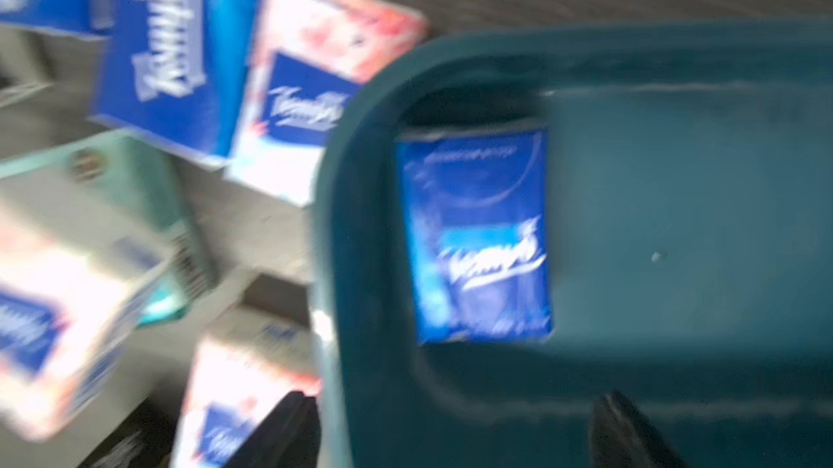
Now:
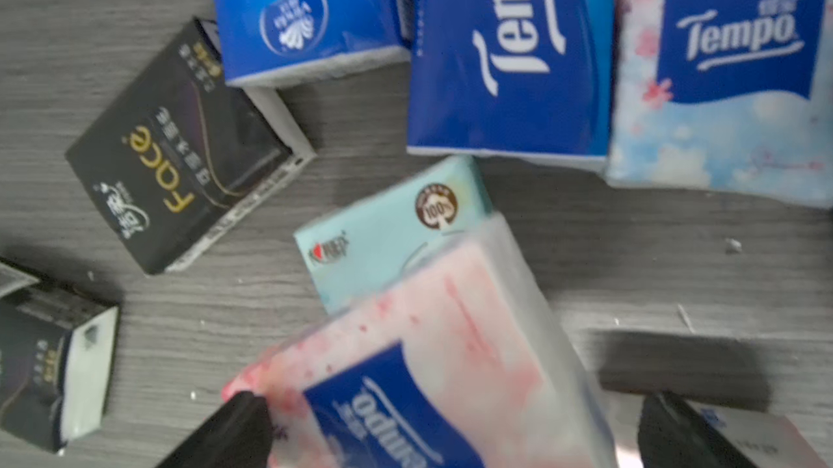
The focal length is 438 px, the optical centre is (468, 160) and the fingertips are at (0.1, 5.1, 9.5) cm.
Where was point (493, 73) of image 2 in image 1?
[143, 86]
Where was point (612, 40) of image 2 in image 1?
[239, 86]
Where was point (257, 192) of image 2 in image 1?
out of view
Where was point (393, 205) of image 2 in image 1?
[58, 157]
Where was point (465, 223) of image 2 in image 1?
[105, 180]
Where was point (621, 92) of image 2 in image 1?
[240, 121]
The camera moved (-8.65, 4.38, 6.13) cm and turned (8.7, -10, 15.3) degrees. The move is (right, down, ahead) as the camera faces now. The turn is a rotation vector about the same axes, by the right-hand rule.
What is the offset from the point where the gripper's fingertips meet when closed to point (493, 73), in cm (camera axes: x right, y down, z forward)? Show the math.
In image 1: (143, 86)
Lens distortion: small
Without the rotation = (143, 86) rotated by (-8.7, 10, -15.3) degrees = (250, 226)
Parallax in x = 250 - 493 = -243 px
Pixels from centre = 250 - 468 = -218 px
Depth = (focal length × move right - pixels from centre × move ahead) / parallax = (438 × (-8.65) - (-218) × 6.13) / (-243) = (-3788.7 - (-1336.34)) / (-243) = -2452.36 / (-243) = 10.1 cm
Right of the camera = (x - centre x) × depth / focal length = (493 - 468) × 10.1 / 438 = 0.6 cm
Down from the camera = (y - centre y) × depth / focal length = (73 - 160) × 10.1 / 438 = -2.0 cm
From the fingertips = (right, down, depth) - fingertips = (0.6, -2.0, 10.1) - (0.1, 5.1, 9.5) = (0.5, -7.1, 0.6) cm
Between the fingers? no
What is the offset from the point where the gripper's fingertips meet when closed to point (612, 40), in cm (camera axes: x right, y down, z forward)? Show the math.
In image 1: (239, 86)
Lens distortion: small
Without the rotation = (239, 86) rotated by (-8.7, 10, -15.3) degrees = (327, 204)
Parallax in x = 327 - 612 = -285 px
Pixels from centre = 327 - 468 = -141 px
Depth = (focal length × move right - pixels from centre × move ahead) / parallax = (438 × (-8.65) - (-141) × 6.13) / (-285) = (-3788.7 - (-864.33)) / (-285) = -2924.37 / (-285) = 10.3 cm
Right of the camera ≈ 3.4 cm
Down from the camera ≈ -2.6 cm
From the fingertips = (right, down, depth) - fingertips = (3.4, -2.6, 10.3) - (0.1, 5.1, 9.5) = (3.3, -7.7, 0.8) cm
Between the fingers? no
